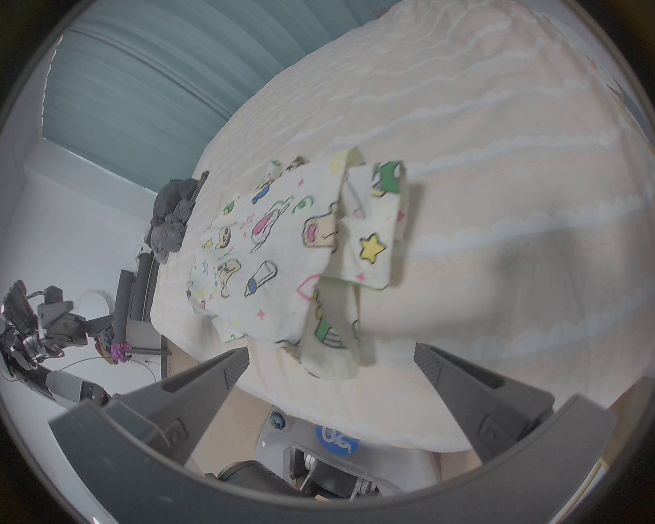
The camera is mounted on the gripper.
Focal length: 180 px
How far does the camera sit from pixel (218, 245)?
233 mm
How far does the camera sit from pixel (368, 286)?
125 mm
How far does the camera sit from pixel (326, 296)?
132 mm
